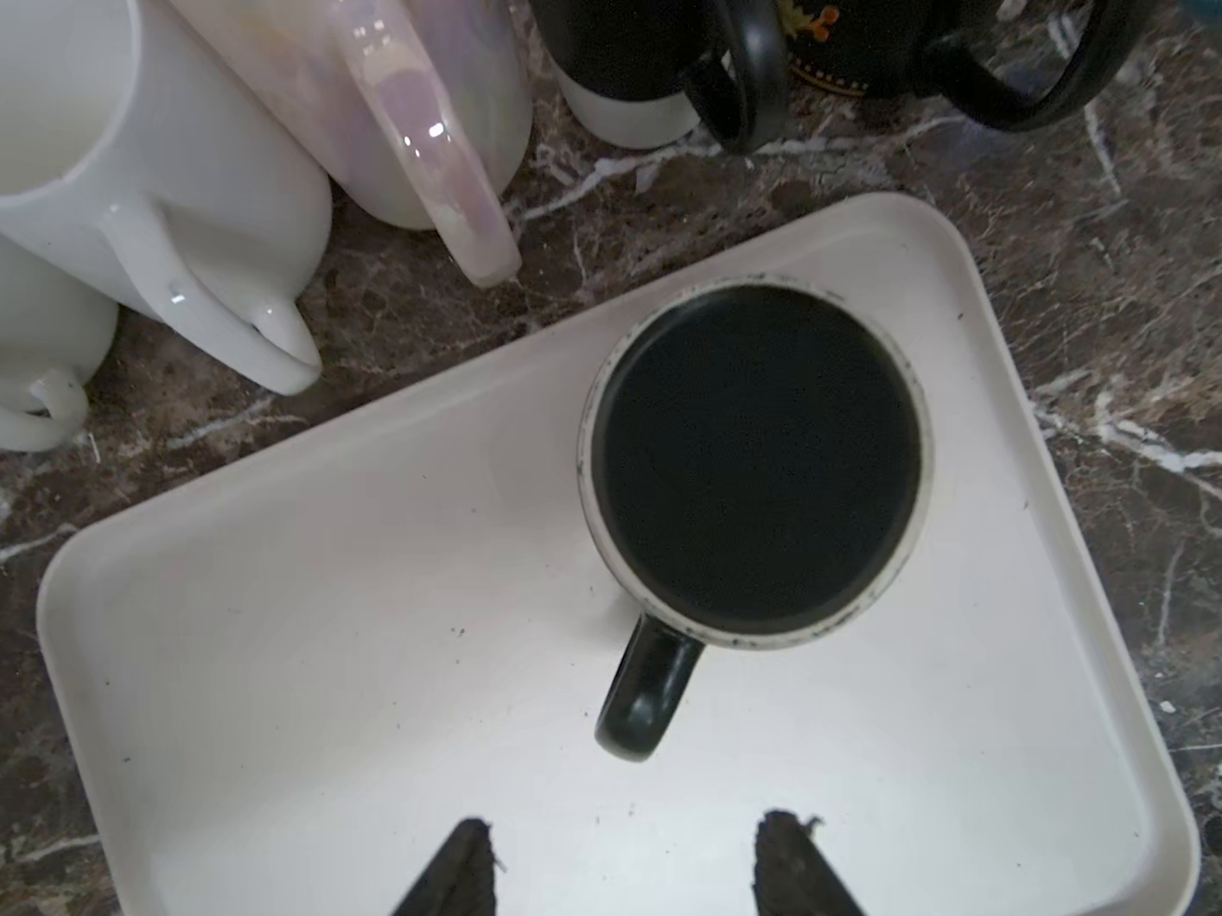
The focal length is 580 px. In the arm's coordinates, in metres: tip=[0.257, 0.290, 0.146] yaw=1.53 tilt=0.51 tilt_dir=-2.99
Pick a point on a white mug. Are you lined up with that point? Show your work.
White mug: at (60, 113)
Going straight down, the gripper lands at: (643, 733)
Gap right in the image ≈ -0.194 m
Gap up in the image ≈ 0.177 m
Image right, in the arm's axes = (cos(yaw), sin(yaw)) = (cos(1.53), sin(1.53)) = (0.041, 0.999)
Image up, in the arm's axes = (-sin(yaw), cos(yaw)) = (-0.999, 0.041)
Move = gap right · image right + gap up · image up = -0.194 · (0.041, 0.999) + 0.177 · (-0.999, 0.041) = (-0.185, -0.187) m
New position = tip + move = (0.257, 0.290) + (-0.185, -0.187) = (0.072, 0.103) m
Length of the move = √((-0.185)² + (-0.187)²) = 0.263 m
Lined up (within 0.02 m)? 0.263 ≥ 0.02, so no
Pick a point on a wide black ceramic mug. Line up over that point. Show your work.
Wide black ceramic mug: at (758, 444)
Going straight down, the gripper lands at: (643, 733)
Gap right in the image ≈ 0.026 m
Gap up in the image ≈ 0.066 m
Image right, in the arm's axes = (cos(yaw), sin(yaw)) = (cos(1.53), sin(1.53)) = (0.041, 0.999)
Image up, in the arm's axes = (-sin(yaw), cos(yaw)) = (-0.999, 0.041)
Move = gap right · image right + gap up · image up = 0.026 · (0.041, 0.999) + 0.066 · (-0.999, 0.041) = (-0.065, 0.029) m
New position = tip + move = (0.257, 0.290) + (-0.065, 0.029) = (0.192, 0.319) m
Length of the move = √((-0.065)² + 0.029²) = 0.071 m
Lined up before moving (within 0.02 m)? 0.071 ≥ 0.02, so no
